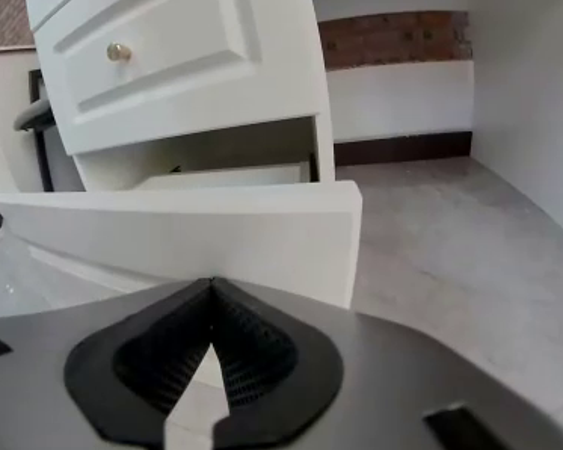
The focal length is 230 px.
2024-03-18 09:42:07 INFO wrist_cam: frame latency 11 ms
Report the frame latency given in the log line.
The frame latency is 11 ms.
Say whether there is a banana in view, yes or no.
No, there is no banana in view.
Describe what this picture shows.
A gripper with black, ribbed fingers is in front of a white cabinet with an open lower drawer, beside a pale grey floor and a white wall.
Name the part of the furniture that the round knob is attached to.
The front of the upper drawer
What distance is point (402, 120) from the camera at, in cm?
I'd say 73.4 cm.
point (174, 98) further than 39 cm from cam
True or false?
false
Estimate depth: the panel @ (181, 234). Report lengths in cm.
About 10.5 cm.
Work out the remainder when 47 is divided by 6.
5
